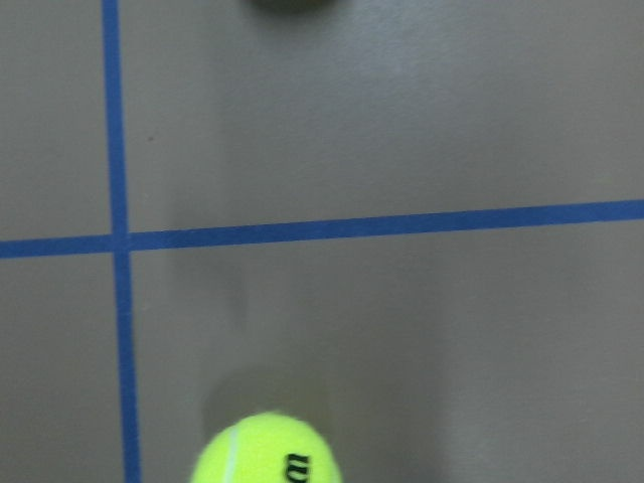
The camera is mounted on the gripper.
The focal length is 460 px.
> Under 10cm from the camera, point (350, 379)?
no
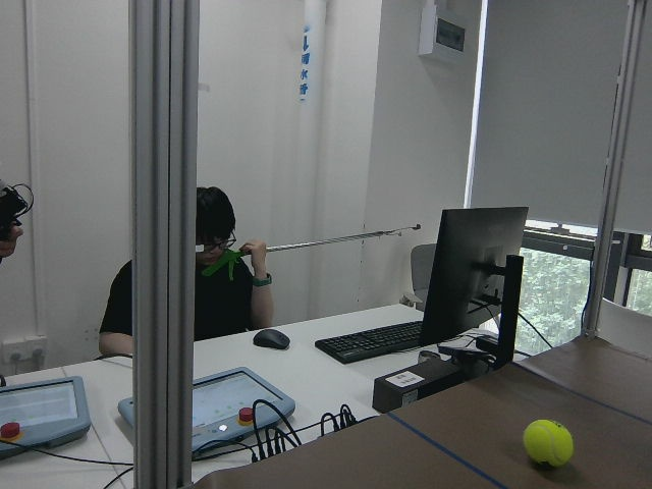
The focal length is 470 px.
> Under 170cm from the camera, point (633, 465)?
yes
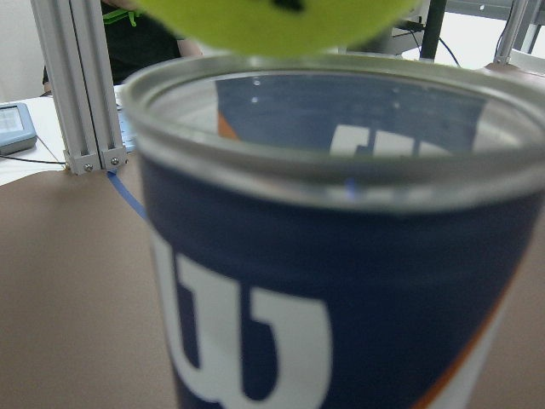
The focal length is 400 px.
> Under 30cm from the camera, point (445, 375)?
yes
